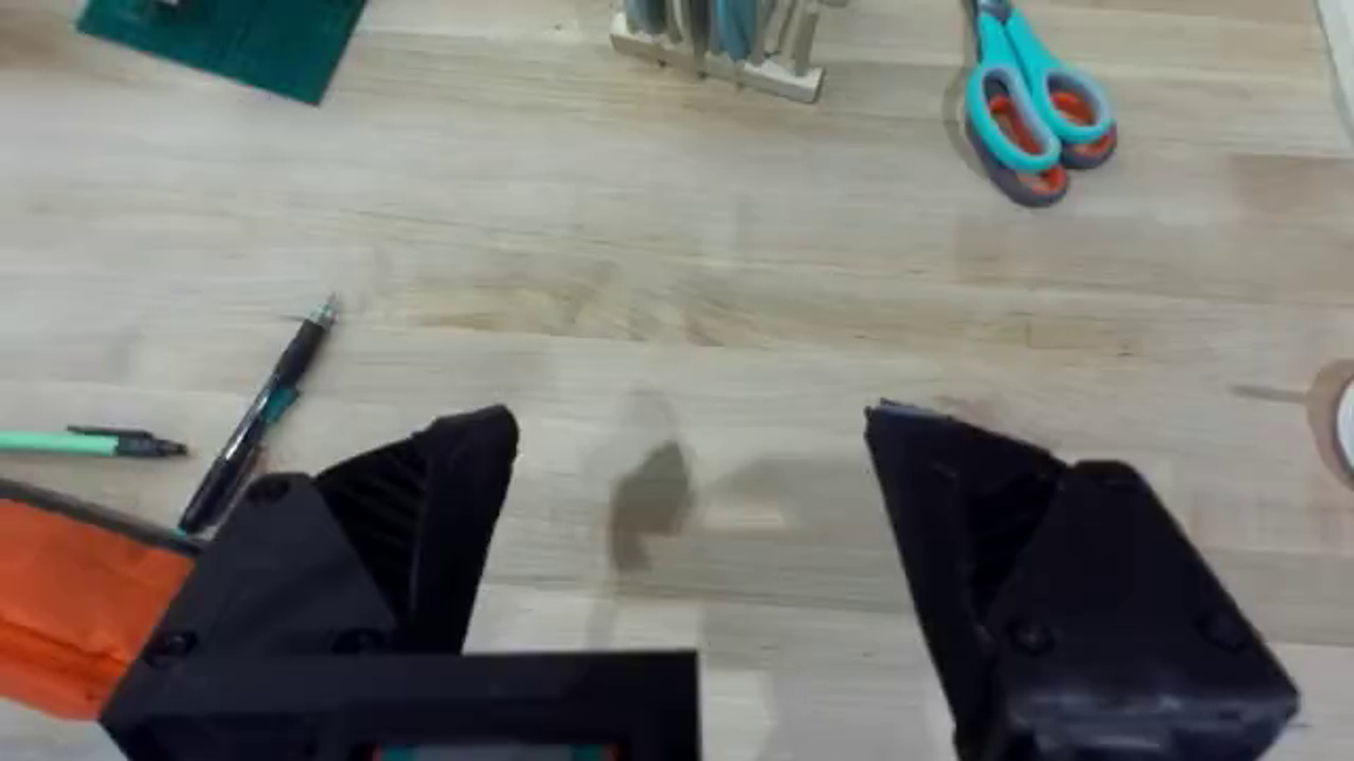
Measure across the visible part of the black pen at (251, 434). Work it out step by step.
Actual span ~ 14.4 cm
Endpoints: (190, 533), (336, 300)
Apparent span = sqrt((336 - 190)**2 + (533 - 300)**2) = 275 px
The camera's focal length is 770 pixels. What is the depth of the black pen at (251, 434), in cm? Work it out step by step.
Distance from the camera = focal length * actual span / apparent span = 770 * 14.4 / 275 = 40.3 cm
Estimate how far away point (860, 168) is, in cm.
45.0
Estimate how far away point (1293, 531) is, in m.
0.41
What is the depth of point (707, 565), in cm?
40.7
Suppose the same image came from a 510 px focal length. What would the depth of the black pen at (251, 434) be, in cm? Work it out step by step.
Distance from the camera = focal length * actual span / apparent span = 510 * 14.4 / 275 = 26.7 cm
